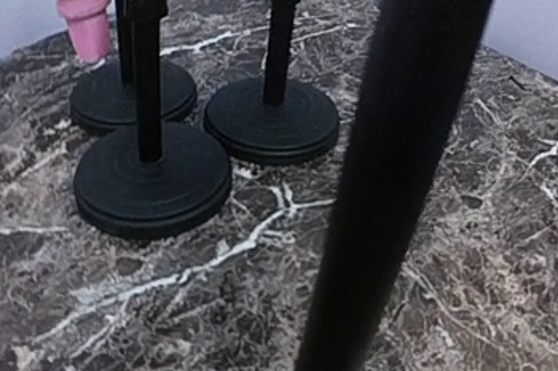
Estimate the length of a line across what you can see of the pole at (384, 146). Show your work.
Physical size ≈ 1.0 cm
Endpoints: (351, 138), (438, 160)
Apparent size = √((438 - 351)² + (160 - 138)²) = 90 px
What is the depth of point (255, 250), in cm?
33.9
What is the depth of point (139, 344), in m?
0.283
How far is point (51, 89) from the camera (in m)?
0.443
